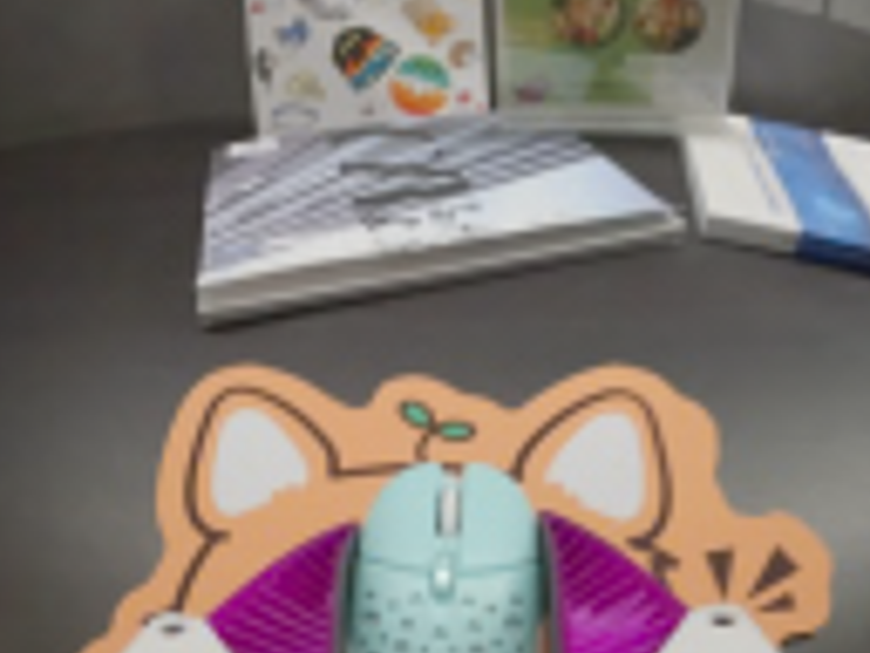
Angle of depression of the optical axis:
40 deg
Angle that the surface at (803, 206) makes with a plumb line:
89 deg
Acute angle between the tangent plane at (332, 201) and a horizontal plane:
1 deg
